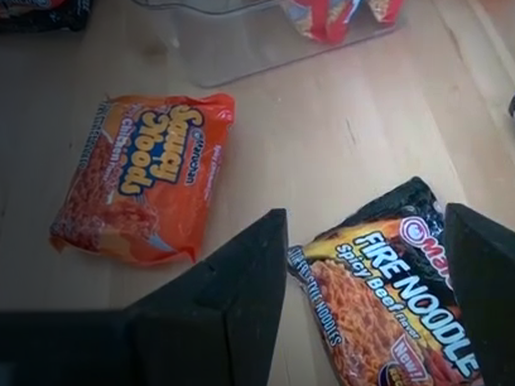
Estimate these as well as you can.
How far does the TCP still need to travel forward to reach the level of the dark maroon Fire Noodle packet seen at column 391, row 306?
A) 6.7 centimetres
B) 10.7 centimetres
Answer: B)
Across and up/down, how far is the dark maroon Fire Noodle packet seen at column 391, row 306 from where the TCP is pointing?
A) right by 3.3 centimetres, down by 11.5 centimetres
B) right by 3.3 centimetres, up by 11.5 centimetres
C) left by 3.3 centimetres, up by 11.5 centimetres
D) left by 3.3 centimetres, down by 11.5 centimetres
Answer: A)
